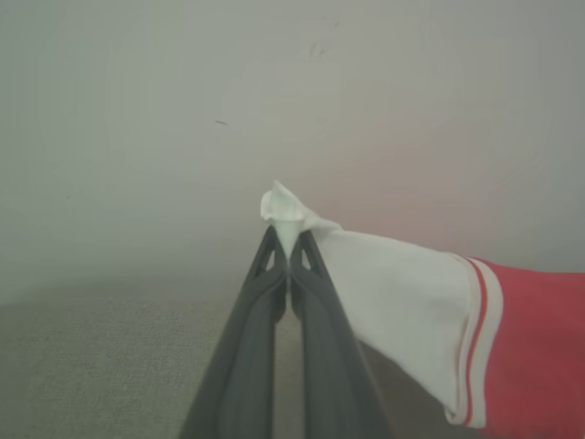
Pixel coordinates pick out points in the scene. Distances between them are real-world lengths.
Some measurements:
From the spot at pixel 473,31 to the spot at pixel 160,32 it is 0.36 metres.
Relative to the camera, the spot at pixel 55,230 sits at a depth of 0.47 metres.
In this image, the depth of the spot at pixel 69,258 is roughly 0.48 metres.
Measured from the camera, the spot at pixel 160,32 is 0.33 metres away.
The additional distance from the camera to the spot at pixel 359,66, beyond the spot at pixel 103,419, is 0.13 metres.
Between the spot at pixel 137,405 and the spot at pixel 473,31, the more distant from the lens is the spot at pixel 473,31.
